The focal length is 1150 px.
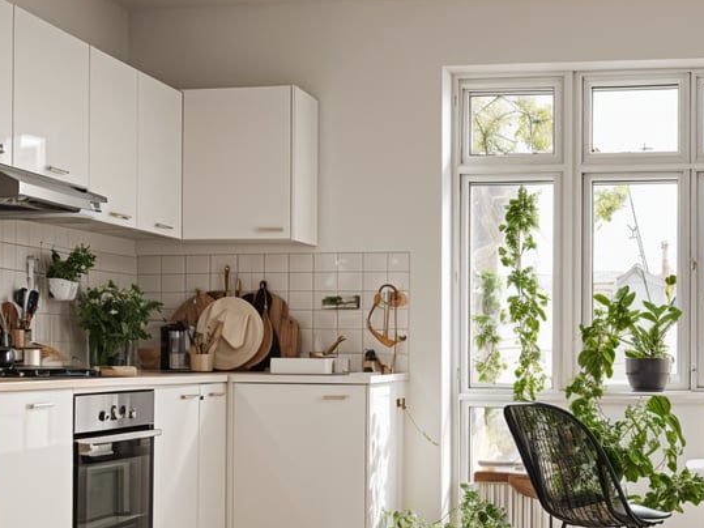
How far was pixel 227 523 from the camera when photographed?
14.7 ft

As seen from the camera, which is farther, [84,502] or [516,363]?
[516,363]

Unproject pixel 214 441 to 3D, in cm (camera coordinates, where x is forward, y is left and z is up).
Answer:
(442, 52, -68)

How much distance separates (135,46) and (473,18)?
5.02 ft

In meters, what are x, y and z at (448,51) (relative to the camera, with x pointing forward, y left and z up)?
(5.02, -0.42, 0.91)

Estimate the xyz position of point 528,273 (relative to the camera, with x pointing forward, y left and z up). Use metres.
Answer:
(5.06, -0.78, -0.04)

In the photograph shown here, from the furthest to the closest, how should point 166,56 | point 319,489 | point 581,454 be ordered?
point 166,56, point 319,489, point 581,454

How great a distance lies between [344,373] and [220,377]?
540 millimetres

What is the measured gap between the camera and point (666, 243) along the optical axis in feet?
16.4

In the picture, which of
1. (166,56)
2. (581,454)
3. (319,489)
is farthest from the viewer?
(166,56)

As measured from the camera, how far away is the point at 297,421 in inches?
175

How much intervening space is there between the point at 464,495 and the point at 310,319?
103 centimetres

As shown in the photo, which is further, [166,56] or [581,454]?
[166,56]

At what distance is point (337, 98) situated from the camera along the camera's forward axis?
201 inches

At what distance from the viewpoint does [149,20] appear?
5344 millimetres

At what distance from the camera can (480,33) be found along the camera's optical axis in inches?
197

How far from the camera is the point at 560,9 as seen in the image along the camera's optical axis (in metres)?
4.92

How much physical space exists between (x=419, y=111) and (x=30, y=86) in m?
1.77

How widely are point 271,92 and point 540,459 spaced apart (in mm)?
2080

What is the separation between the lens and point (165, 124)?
483 centimetres

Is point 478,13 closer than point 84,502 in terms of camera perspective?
No

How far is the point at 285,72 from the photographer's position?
204 inches

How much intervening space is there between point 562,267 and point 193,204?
1.61m
